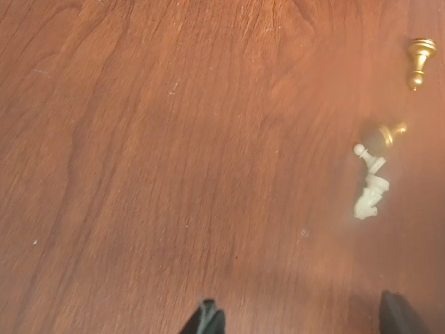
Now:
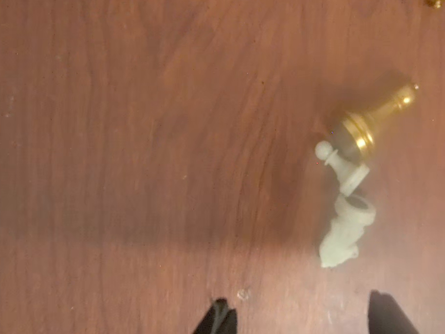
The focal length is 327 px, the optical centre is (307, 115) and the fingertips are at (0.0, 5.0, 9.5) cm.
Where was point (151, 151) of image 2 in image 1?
[258, 132]
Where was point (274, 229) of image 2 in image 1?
[327, 194]
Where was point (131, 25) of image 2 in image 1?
[256, 61]
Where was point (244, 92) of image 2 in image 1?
[315, 111]
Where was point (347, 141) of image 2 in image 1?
[375, 141]
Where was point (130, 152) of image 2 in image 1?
[245, 130]
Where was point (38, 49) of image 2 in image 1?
[199, 61]
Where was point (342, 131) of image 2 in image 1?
[373, 135]
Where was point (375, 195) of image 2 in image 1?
[384, 181]
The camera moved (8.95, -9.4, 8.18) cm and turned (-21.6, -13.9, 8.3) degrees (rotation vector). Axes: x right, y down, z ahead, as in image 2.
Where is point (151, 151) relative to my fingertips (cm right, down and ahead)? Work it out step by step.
Same point in image 1: (258, 132)
Lens distortion: small
Corrected for the turn = (258, 132) rotated by (21.6, 13.9, -8.3) degrees = (332, 6)
Parallax in x = 332 − 151 = 181 px
Pixels from centre = 332 − 307 = 25 px
Depth = (focal length × move right − pixels from centre × move ahead) / parallax = (327 × 8.95 − 25 × 8.18) / 181 = (2926.65 − 204.5) / 181 = 2722.15 / 181 = 15.0 cm
Right of the camera ≈ -7.2 cm
Down from the camera ≈ 1.5 cm
Offset = (right, down, depth) − fingertips = (-7.2, 1.5, 15.0) − (0.0, 5.0, 9.5) = (-7.2, -3.5, 5.5) cm
Between the fingers? no
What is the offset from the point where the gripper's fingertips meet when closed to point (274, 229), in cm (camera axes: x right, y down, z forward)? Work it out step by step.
Same point in image 1: (327, 194)
Lens distortion: small
Corrected for the turn = (327, 194) rotated by (21.6, 13.9, -8.3) degrees = (412, 60)
Parallax in y = 60 − 229 = -169 px
Pixels from centre = 60 − 115 = -55 px
Depth = (focal length × move down − pixels from centre × move ahead) / parallax = (327 × (-9.4) − (-55) × 8.18) / (-169) = (-3073.8 − (-449.9)) / (-169) = -2623.9 / (-169) = 15.5 cm
Right of the camera ≈ -1.6 cm
Down from the camera ≈ 5.0 cm
Offset = (right, down, depth) − fingertips = (-1.6, 5.0, 15.5) − (0.0, 5.0, 9.5) = (-1.6, 0.0, 6.0) cm
Between the fingers? no
